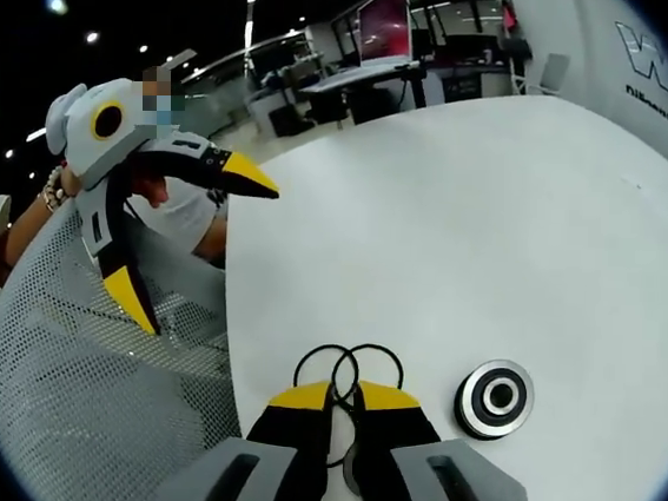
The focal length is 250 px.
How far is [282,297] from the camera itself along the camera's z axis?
0.659 feet

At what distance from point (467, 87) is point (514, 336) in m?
2.178

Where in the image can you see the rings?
[348,368]

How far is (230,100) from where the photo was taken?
4.124m

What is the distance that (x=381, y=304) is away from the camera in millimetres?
171

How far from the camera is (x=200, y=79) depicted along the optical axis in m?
3.663

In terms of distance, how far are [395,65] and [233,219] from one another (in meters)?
0.491

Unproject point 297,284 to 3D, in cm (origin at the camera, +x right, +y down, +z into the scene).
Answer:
(-3.1, 2.9, 20.6)

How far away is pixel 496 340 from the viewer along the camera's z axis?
0.408 feet

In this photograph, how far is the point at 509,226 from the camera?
0.185 metres

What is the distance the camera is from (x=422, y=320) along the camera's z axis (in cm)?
15.3

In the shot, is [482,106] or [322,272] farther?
[482,106]

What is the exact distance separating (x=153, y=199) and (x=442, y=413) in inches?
10.73

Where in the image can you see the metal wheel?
(495, 397)

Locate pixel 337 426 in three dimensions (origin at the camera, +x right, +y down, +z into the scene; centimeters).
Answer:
(0.1, 10.0, 11.7)

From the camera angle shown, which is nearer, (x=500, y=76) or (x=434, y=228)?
(x=434, y=228)

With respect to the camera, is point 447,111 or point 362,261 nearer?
point 362,261

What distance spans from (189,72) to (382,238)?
573.9 centimetres

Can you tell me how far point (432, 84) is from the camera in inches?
59.36
